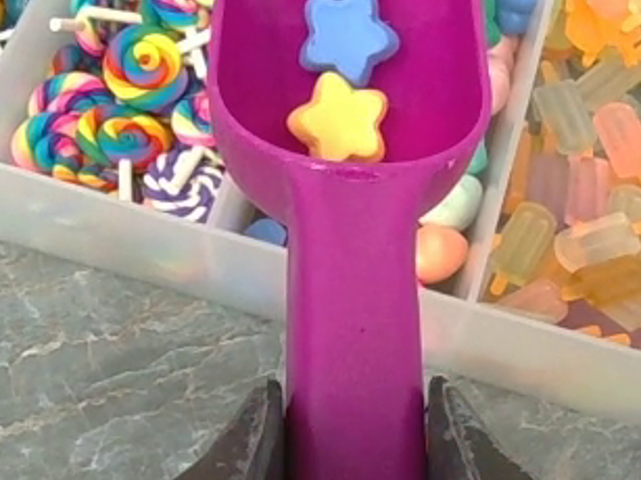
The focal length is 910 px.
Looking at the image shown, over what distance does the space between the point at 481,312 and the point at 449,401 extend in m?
0.10

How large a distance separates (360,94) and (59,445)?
141 mm

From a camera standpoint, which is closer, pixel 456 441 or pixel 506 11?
pixel 456 441

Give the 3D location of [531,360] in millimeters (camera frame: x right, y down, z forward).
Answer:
(60, 34, 251)

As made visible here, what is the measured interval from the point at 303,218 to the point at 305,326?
0.072 feet

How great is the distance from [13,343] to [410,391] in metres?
0.18

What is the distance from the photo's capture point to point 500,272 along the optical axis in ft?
0.92

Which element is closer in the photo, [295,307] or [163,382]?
[295,307]

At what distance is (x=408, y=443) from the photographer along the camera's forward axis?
136 millimetres

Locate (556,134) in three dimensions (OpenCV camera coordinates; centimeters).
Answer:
(8.1, -3.6, 30.7)

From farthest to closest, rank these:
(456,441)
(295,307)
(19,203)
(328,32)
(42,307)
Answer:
(42,307)
(19,203)
(328,32)
(295,307)
(456,441)

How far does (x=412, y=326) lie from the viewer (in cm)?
14.8

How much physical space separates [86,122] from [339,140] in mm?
106

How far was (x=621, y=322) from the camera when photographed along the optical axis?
26.9cm

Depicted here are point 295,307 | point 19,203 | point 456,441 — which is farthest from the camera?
point 19,203

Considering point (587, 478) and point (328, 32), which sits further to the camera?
point (587, 478)

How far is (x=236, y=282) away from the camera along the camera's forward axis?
0.874 ft

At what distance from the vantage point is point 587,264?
0.28 metres

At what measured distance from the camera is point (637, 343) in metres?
0.27

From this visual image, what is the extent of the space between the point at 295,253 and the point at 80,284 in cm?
15.3

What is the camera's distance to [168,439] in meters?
0.27

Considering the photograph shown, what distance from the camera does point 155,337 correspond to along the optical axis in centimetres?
28.5

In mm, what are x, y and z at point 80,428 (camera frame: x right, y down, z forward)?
(-71, 57, 271)
